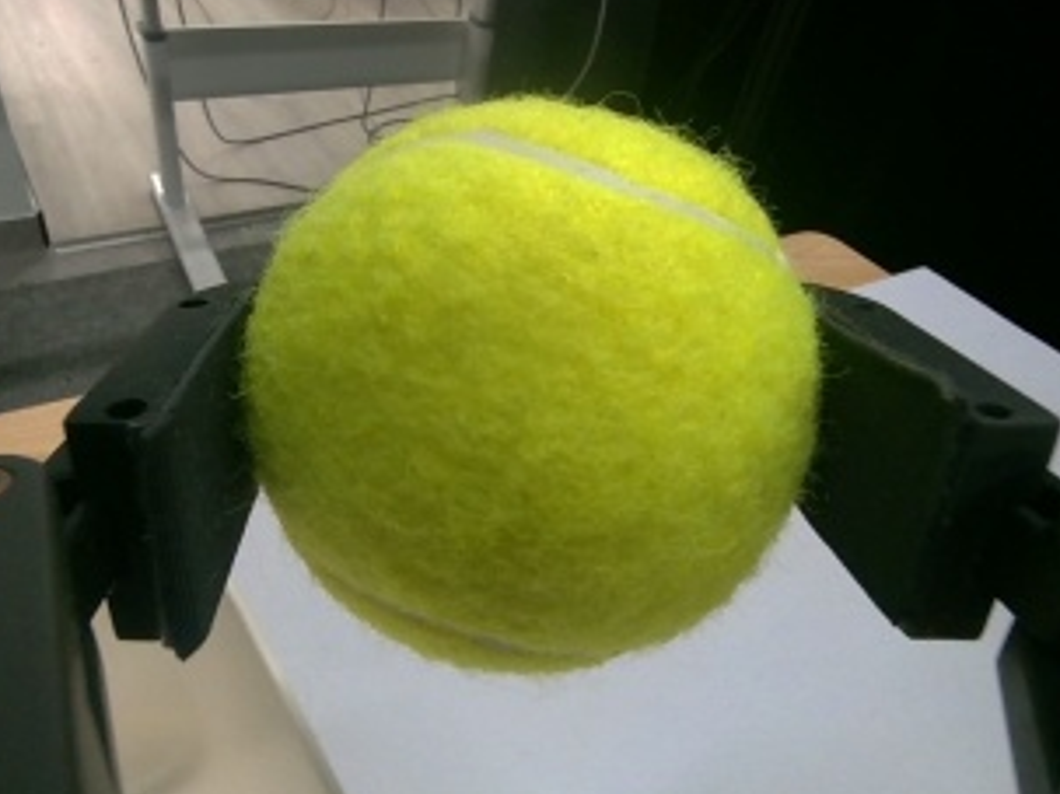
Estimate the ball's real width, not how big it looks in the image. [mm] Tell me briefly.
Close to 69 mm.

